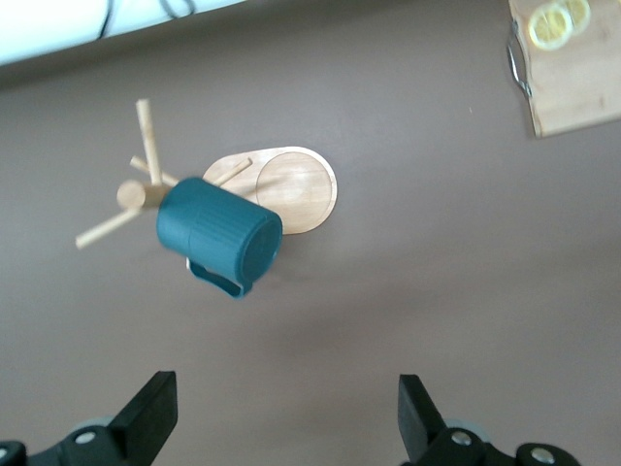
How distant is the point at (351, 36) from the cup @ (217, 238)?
around 40.4cm

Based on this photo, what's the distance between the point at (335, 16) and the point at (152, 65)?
around 29.0cm

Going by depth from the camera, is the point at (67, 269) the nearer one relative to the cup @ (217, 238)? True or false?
false

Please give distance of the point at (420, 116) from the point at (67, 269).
around 61.9cm

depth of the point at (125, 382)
around 63.3cm

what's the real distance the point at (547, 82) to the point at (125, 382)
around 82.8cm

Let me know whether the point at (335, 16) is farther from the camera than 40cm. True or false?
true

